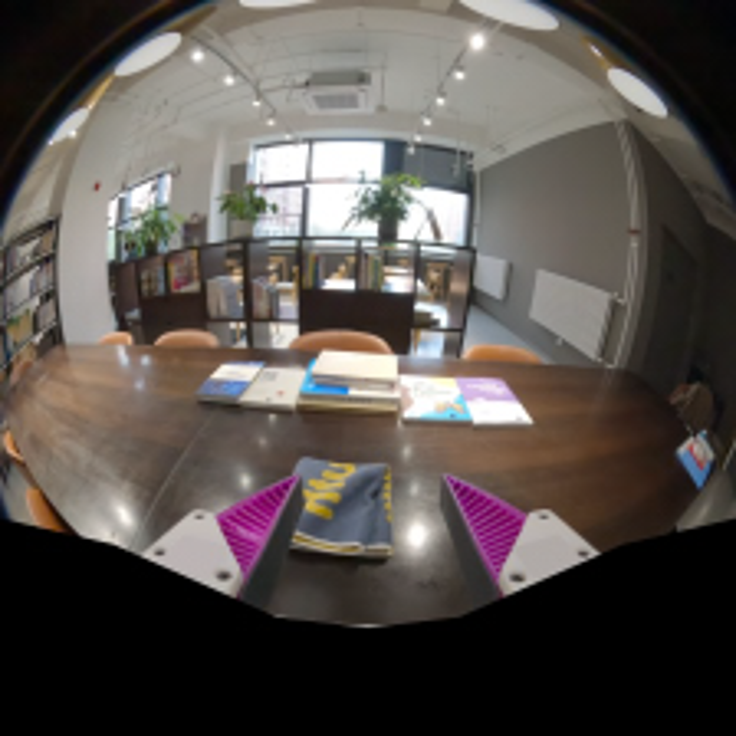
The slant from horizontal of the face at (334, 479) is 11°.
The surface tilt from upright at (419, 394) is 88°.
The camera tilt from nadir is 64°.
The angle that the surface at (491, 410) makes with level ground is 3°.
